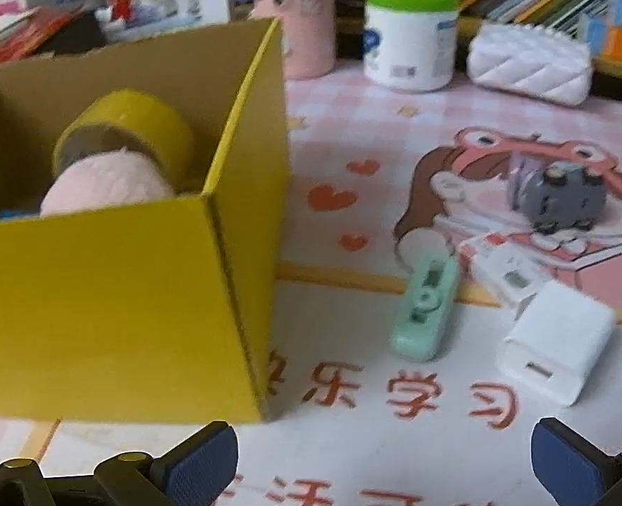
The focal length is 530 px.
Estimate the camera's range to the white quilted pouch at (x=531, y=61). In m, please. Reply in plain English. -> The white quilted pouch at (x=531, y=61) has a depth from the camera of 0.466 meters.
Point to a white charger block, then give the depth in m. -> (x=556, y=343), 0.223 meters
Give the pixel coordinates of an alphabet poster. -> I can't spot any alphabet poster.
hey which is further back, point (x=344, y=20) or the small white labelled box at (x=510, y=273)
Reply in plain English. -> Between point (x=344, y=20) and the small white labelled box at (x=510, y=273), the object deeper in the scene is point (x=344, y=20).
